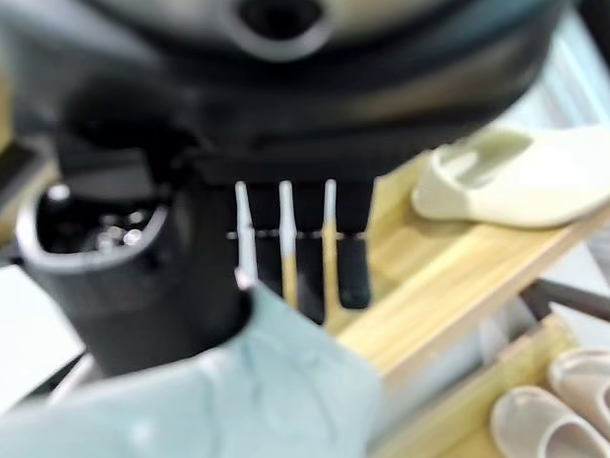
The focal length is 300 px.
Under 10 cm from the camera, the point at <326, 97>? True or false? true
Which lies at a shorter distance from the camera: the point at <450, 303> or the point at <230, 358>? point at <230, 358>
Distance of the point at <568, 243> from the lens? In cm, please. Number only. 20.6
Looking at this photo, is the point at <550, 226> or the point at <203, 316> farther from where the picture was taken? point at <550, 226>
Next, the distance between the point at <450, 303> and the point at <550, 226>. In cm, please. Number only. 8.5
